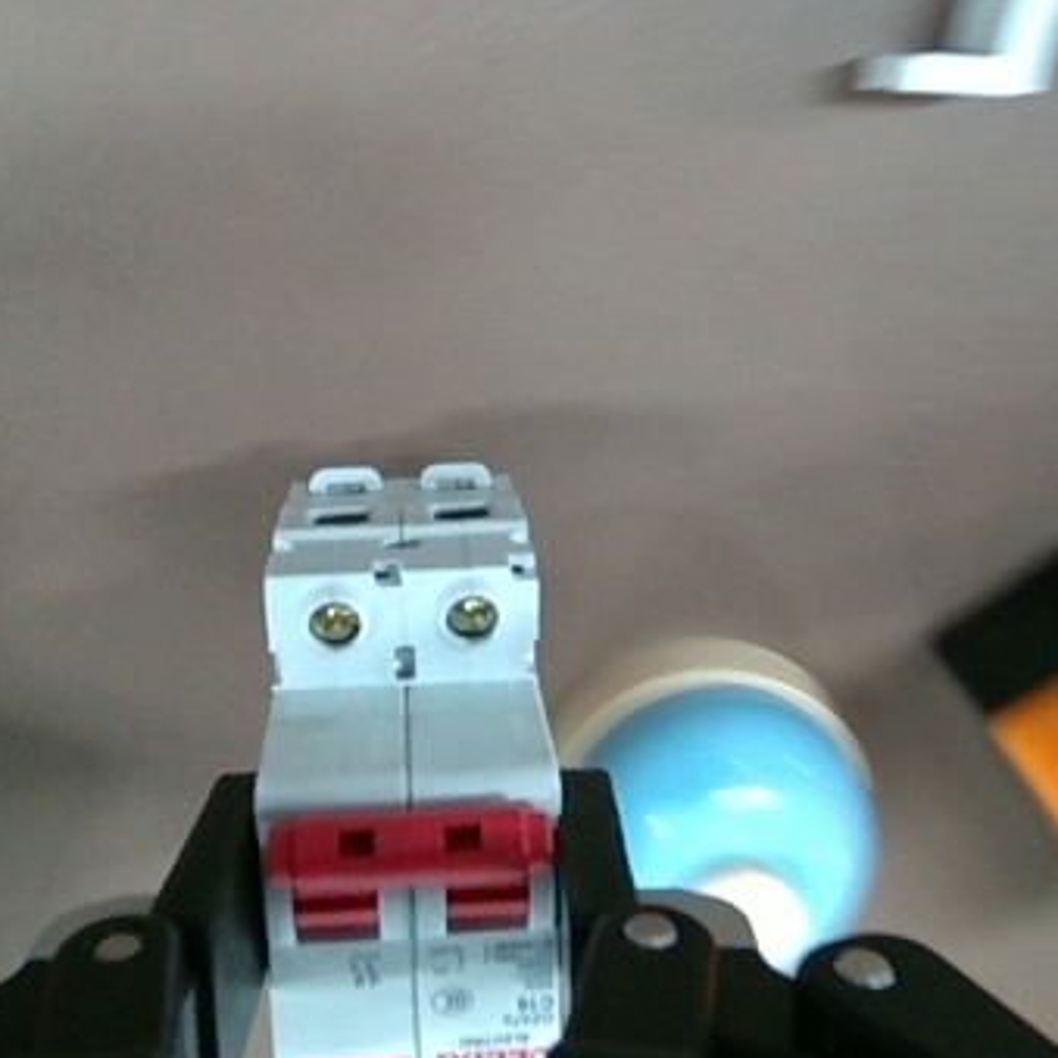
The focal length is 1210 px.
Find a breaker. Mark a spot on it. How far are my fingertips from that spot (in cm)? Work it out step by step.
Where the fingertips would meet: at (411, 834), depth ≈ 16.4 cm
Breaker: at (410, 772), depth ≈ 14.2 cm
Forward = object depth − fingertip depth = 14.2 − 16.4 = -2.2 cm
Right of the fingertips ≈ 0.1 cm
Down from the fingertips ≈ -1.5 cm
Distance = √(forward² + right² + down²) = √((-2.2)² + 0.1² + (-1.5)²) = 2.7 cm
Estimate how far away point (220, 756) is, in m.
0.240
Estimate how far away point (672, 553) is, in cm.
23.2
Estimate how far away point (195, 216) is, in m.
0.207
